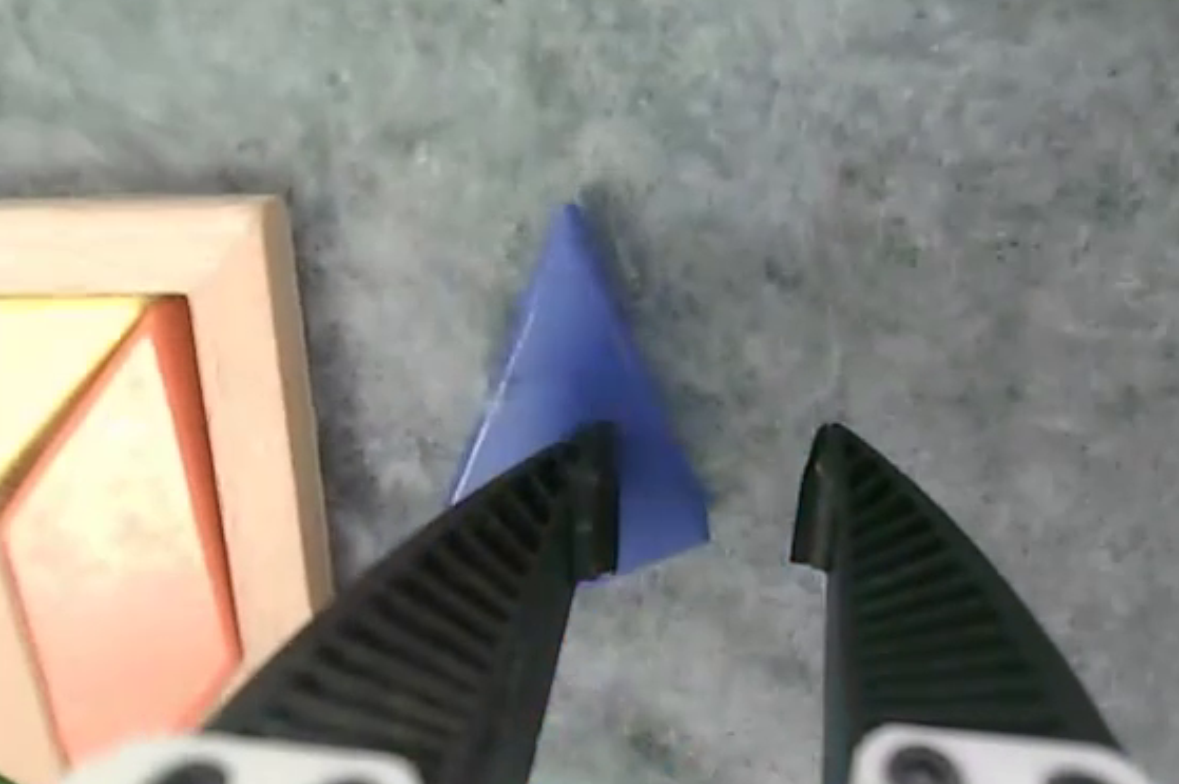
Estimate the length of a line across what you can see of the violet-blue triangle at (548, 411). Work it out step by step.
True span ~ 2.4 cm
Edges: (474, 444), (649, 367)
Apparent span = sqrt((649 - 474)**2 + (444 - 367)**2) = 191 px
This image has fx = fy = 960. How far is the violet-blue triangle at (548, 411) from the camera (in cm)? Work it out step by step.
Depth = focal length * true span / apparent span = 960 * 2.4 / 191 = 12.1 cm
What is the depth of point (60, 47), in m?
0.117
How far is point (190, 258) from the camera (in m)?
0.113
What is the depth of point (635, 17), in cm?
11.8
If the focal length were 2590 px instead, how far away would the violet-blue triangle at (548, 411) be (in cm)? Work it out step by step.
Depth = focal length * true span / apparent span = 2590 * 2.4 / 191 = 32.5 cm
